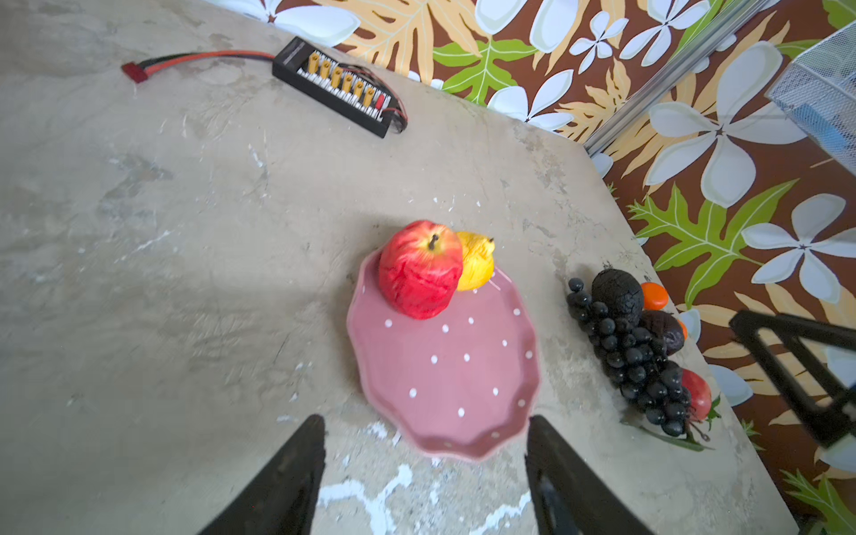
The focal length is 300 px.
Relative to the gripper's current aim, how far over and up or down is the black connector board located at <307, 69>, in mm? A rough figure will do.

Correction is 138 mm to the left and 120 mm up.

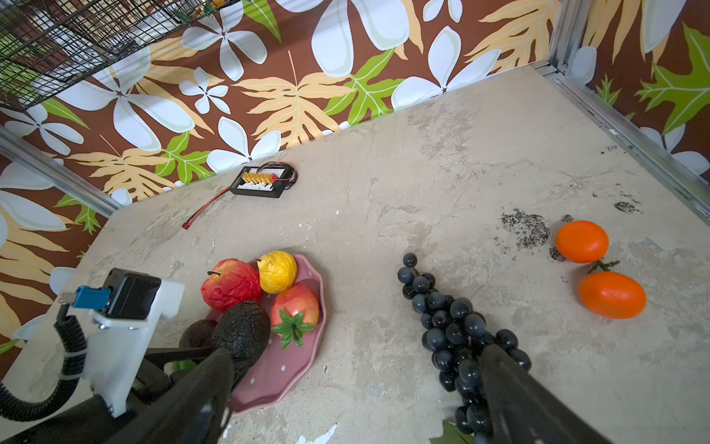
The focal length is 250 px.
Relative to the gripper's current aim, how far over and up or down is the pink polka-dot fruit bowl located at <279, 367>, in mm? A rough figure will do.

Correction is 93 mm to the left and 200 mm down.

